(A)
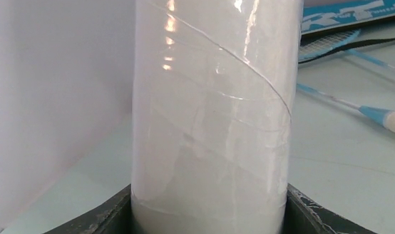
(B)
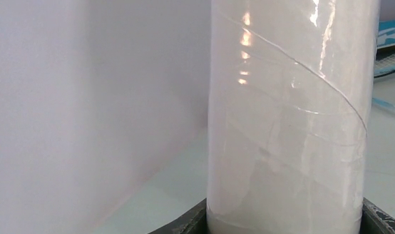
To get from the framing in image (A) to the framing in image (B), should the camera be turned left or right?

left

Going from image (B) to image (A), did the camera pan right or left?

right

